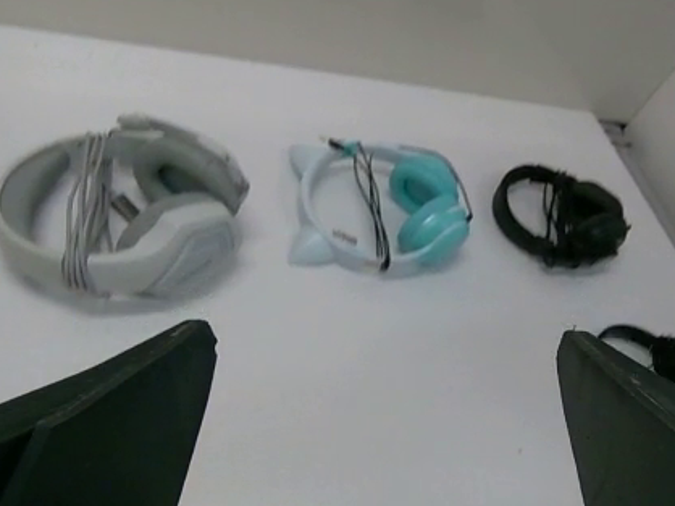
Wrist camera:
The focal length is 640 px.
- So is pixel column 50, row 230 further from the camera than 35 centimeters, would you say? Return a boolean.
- true
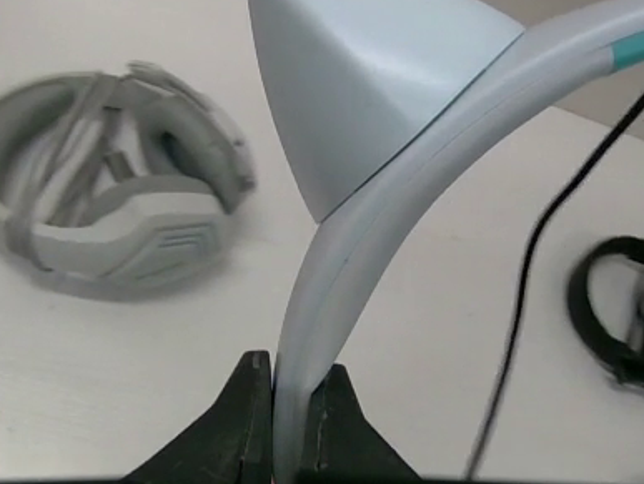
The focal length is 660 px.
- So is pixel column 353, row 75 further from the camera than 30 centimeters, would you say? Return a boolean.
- false
